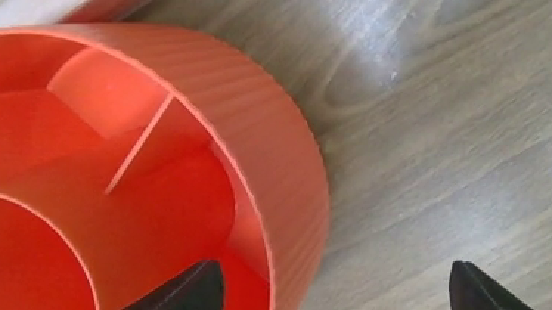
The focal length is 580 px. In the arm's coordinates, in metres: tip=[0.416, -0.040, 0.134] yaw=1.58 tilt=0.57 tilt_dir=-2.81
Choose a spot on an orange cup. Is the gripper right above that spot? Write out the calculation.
Orange cup: pixel (68, 163)
Spot straight below the gripper: (397, 157)
Gap right in the image ~ -0.101 m
Gap up in the image ~ 0.015 m
Image right, in the arm's axes = (cos(yaw), sin(yaw)) = (cos(1.58), sin(1.58)) = (-0.009, 1.000)
Image up, in the arm's axes = (-sin(yaw), cos(yaw)) = (-1.000, -0.009)
Move = gap right * image right + gap up * image up = -0.101 * (-0.009, 1.000) + 0.015 * (-1.000, -0.009) = (-0.014, -0.101) m
Goal = tip + move = (0.416, -0.040) + (-0.014, -0.101) = (0.402, -0.141) m
Length of the move = sqrt((-0.014)**2 + (-0.101)**2) = 0.102 m
Lined up (within 0.02 m)? 0.102 >= 0.02, so no
